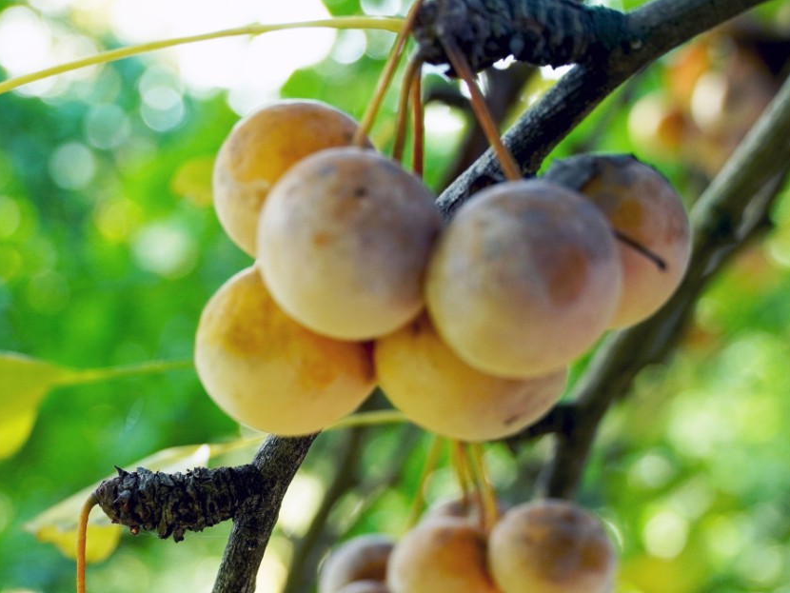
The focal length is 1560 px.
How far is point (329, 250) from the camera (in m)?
0.182
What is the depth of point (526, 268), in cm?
17.7
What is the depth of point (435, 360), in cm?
18.9
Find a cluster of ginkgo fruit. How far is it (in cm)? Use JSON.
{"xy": [418, 281], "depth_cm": 18.7}
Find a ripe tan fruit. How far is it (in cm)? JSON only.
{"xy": [523, 278], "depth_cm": 17.7}
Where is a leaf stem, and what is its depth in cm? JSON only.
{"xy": [155, 48], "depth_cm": 22.9}
